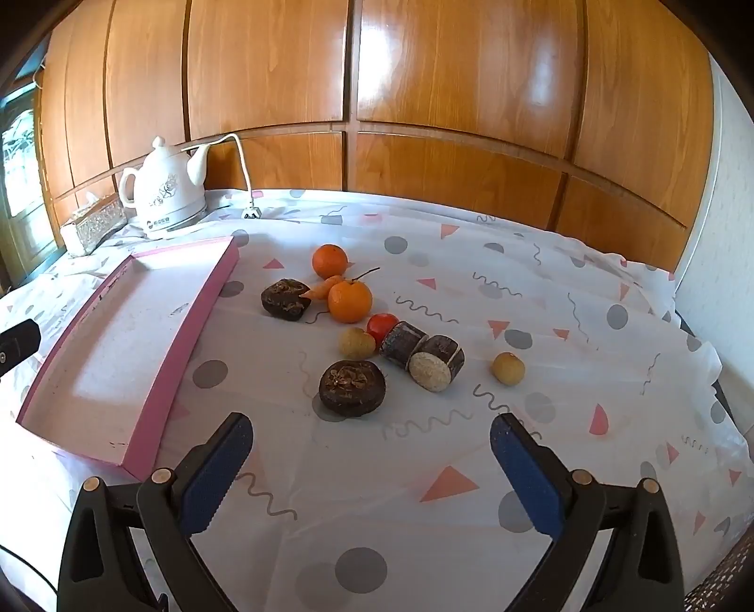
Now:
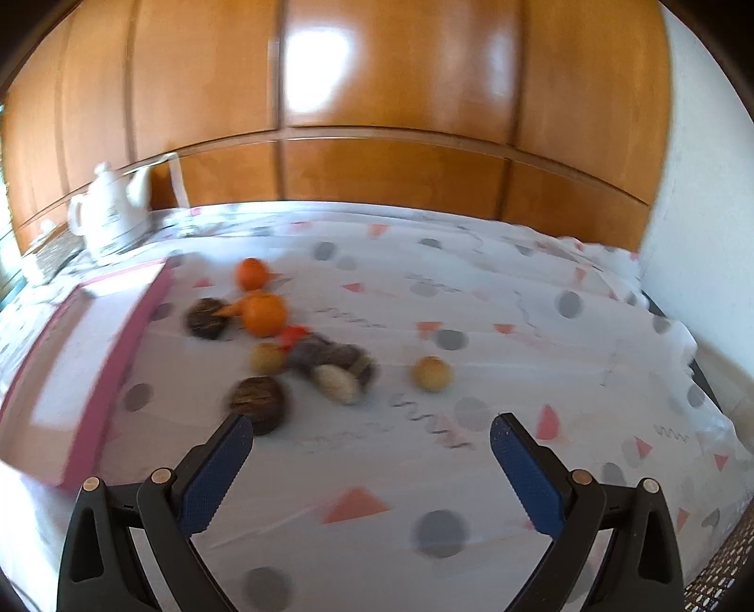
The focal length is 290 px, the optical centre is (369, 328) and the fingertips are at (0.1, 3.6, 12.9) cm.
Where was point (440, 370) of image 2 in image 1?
[517, 366]
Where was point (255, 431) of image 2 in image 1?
[350, 414]
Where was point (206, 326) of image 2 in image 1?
[287, 307]
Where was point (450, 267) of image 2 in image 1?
[513, 272]
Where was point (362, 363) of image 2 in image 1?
[456, 354]
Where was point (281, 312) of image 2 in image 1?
[367, 299]
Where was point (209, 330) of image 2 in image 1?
[290, 311]
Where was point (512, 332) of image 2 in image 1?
[569, 337]
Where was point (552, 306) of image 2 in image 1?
[602, 317]
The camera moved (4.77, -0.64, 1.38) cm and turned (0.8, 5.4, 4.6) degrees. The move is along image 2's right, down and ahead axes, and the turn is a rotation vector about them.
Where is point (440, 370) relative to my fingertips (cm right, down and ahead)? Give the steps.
In image 1: (517, 366)
Lens distortion: too large to triangulate
Estimated depth ≈ 20.6 cm
Right of the camera = (x - centre x) · depth / focal length = (440 - 369) · 20.6 / 290 = 5.0 cm
Down from the camera = (y - centre y) · depth / focal length = (370 - 328) · 20.6 / 290 = 3.0 cm
Offset = (right, down, depth) - fingertips = (5.0, 3.0, 20.6) - (0.1, 3.6, 12.9) = (4.9, -0.6, 7.7) cm
If I closed now, would that point be between the fingertips? no
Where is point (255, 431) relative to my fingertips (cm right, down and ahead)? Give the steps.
In image 1: (350, 414)
Lens distortion: too large to triangulate
Estimated depth ≈ 16.7 cm
Right of the camera ≈ -7.3 cm
Down from the camera ≈ 6.6 cm
Offset = (right, down, depth) - fingertips = (-7.3, 6.6, 16.7) - (0.1, 3.6, 12.9) = (-7.4, 3.0, 3.8) cm
If I closed now, would that point be between the fingertips? no
